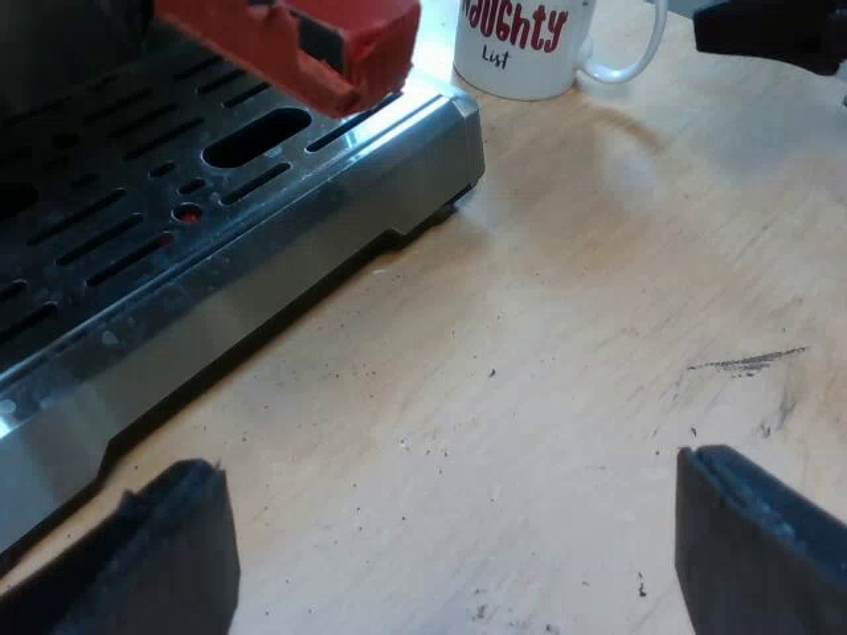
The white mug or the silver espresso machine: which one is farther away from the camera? white mug
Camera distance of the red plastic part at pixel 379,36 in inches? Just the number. 5.1
